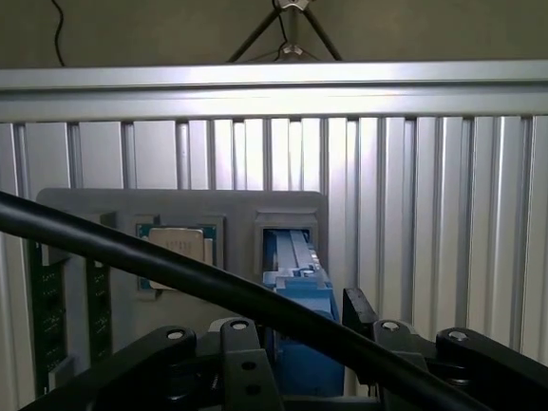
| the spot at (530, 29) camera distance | 1.08m. |
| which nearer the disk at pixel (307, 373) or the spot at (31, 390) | The disk at pixel (307, 373). |
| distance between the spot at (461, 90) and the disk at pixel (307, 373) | 0.23m. |
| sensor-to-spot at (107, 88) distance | 0.26m. |
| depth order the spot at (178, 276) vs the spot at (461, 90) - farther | The spot at (461, 90). |
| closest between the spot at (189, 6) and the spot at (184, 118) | The spot at (184, 118). |
